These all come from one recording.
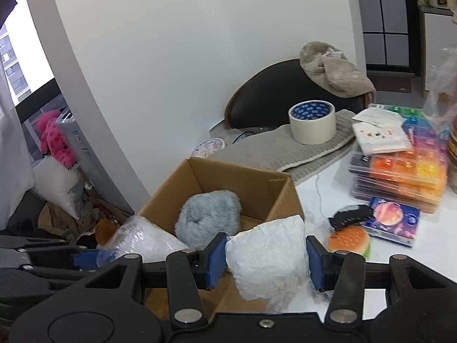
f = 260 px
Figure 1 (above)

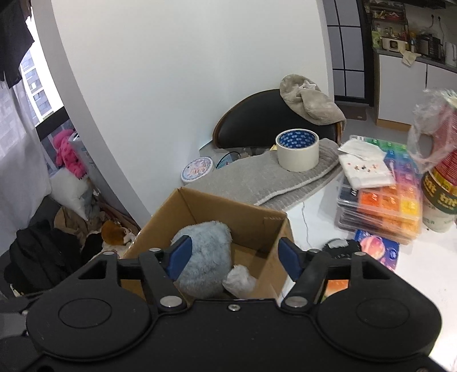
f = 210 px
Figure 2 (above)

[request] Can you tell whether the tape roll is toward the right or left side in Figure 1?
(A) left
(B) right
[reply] B
